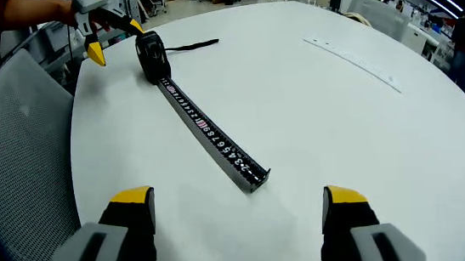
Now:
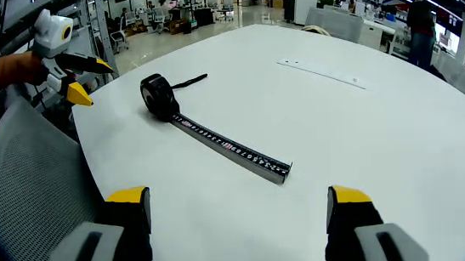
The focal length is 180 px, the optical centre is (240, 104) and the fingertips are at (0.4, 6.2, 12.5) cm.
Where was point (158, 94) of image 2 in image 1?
[147, 52]
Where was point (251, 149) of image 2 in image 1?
[226, 135]
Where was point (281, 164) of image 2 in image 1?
[256, 166]
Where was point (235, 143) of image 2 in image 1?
[211, 122]
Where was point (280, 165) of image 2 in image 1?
[254, 167]
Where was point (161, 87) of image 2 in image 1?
[152, 45]
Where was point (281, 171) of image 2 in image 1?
[254, 176]
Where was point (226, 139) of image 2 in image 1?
[204, 115]
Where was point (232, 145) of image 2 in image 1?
[207, 125]
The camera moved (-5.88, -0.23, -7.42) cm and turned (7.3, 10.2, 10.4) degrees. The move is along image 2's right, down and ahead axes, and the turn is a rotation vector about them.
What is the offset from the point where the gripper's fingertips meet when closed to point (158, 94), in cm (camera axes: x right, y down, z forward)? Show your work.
In image 1: (147, 52)
Lens distortion: too large to triangulate
Estimated depth ≈ 31.9 cm
Right of the camera ≈ -15.6 cm
Down from the camera ≈ -1.9 cm
From the fingertips = (right, down, depth) - fingertips = (-15.6, -1.9, 31.9) - (0.4, 6.2, 12.5) = (-16.0, -8.1, 19.4) cm
Would the fingertips close on that exact spot? no
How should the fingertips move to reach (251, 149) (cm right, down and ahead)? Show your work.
In image 1: (226, 135)
Lens distortion: small
With the camera's turn undone = (226, 135) rotated by (-7.3, -10.2, -10.4) degrees = (201, 166)
Shift in x = 201 - 251 = -50 px
Pixels from centre = 201 - 240 = -39 px
Depth = (focal length · move right - pixels from centre · move ahead) / shift = (180 · (-5.88) - (-39) · (-7.42)) / (-50) = (-1058.4 - 289.38) / (-50) = -1347.78 / (-50) = 27.0 cm
Right of the camera = (x - centre x) · depth / focal length = (251 - 240) · 27.0 / 180 = 1.6 cm
Down from the camera = (y - centre y) · depth / focal length = (149 - 104) · 27.0 / 180 = 6.8 cm
From the fingertips = (right, down, depth) - fingertips = (1.6, 6.8, 27.0) - (0.4, 6.2, 12.5) = (1.2, 0.6, 14.5) cm
Would the fingertips close on that exact spot? no
